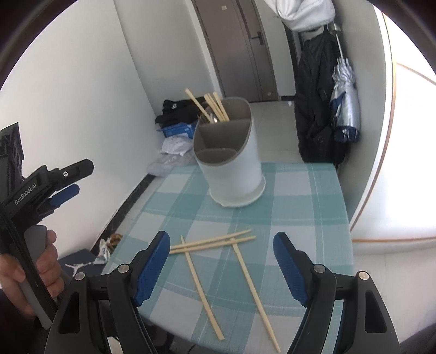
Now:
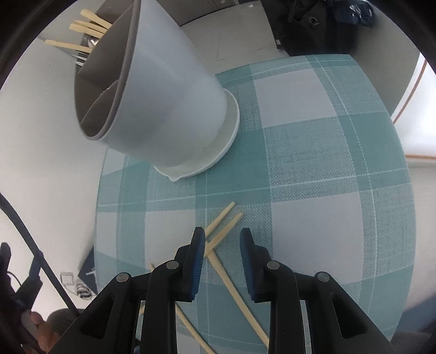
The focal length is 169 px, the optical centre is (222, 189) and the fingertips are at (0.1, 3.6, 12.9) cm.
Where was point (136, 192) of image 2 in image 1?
[189, 208]
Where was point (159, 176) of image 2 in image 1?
[210, 202]
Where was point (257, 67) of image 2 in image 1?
[279, 165]
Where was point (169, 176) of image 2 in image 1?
[221, 203]
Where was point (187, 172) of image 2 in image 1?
[232, 204]
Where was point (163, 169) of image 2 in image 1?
[218, 198]
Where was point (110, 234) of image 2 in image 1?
[152, 227]
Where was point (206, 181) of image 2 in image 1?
[239, 212]
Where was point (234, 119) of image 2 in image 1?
[262, 187]
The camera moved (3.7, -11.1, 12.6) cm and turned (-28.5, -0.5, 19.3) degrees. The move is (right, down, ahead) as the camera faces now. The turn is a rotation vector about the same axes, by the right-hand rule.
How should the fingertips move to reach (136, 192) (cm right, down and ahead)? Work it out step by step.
Match in image 1: (189, 208)
Lens distortion: small
Corrected for the turn = (189, 208) rotated by (28.5, 0.5, -19.3) degrees = (183, 133)
Shift in y = 133 - 192 = -59 px
Pixels from centre = 133 - 189 = -56 px
Depth = (focal length × move down - pixels from centre × move ahead) / shift = (169 × (-11.1) - (-56) × 12.6) / (-59) = (-1875.9 - (-705.6)) / (-59) = -1170.3 / (-59) = 19.8 cm
Right of the camera ≈ -11.1 cm
Down from the camera ≈ 0.4 cm
Offset = (right, down, depth) - fingertips = (-11.1, 0.4, 19.8) - (0.1, 3.6, 12.9) = (-11.2, -3.2, 6.9) cm
Between the fingers? no
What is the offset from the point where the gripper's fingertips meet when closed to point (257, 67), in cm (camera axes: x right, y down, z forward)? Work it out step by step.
Match in image 1: (279, 165)
Lens distortion: too large to triangulate
Depth ≈ 16.8 cm
Right of the camera ≈ 4.4 cm
Down from the camera ≈ -15.4 cm
Offset = (right, down, depth) - fingertips = (4.4, -15.4, 16.8) - (0.1, 3.6, 12.9) = (4.3, -19.0, 3.9) cm
Between the fingers? no
